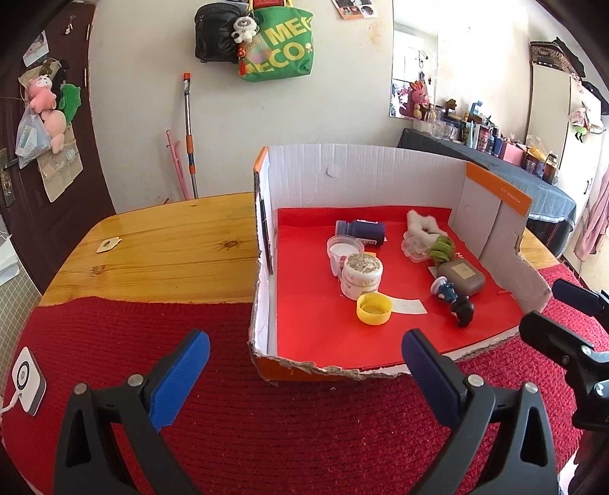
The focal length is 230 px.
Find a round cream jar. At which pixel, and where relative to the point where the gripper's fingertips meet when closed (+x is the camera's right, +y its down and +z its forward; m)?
(361, 275), offset (0.047, -0.025, 0.058)

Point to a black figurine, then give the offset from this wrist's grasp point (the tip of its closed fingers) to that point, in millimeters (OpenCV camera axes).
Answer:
(463, 310), offset (137, 6, 36)

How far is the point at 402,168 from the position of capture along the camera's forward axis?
26.6 cm

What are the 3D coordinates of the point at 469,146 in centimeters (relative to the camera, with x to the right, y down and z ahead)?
(92.4, -66.6, 94.9)

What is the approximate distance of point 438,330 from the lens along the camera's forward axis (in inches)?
6.80

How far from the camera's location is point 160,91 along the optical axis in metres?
0.793

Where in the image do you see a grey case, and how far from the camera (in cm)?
(459, 277), 19.8 cm

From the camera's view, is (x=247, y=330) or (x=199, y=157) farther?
(x=199, y=157)

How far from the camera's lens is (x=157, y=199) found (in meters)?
1.204

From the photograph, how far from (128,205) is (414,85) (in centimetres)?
189.1

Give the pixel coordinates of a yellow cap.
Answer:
(375,307)

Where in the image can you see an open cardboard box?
[361, 167]

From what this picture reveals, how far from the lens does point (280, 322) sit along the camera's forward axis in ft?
0.611

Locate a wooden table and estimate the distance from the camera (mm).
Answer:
(163, 243), 296 mm

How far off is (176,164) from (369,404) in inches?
53.01

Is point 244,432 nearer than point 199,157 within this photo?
Yes

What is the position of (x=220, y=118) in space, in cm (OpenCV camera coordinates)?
(-43.7, -75.1, 97.6)

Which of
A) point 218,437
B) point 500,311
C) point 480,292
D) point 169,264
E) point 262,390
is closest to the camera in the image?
point 218,437

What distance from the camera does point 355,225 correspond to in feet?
0.854

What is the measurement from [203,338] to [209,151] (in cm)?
126.5

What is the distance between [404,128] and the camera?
43.03 inches

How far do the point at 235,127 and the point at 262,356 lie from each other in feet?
4.031

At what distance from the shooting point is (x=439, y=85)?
886 mm
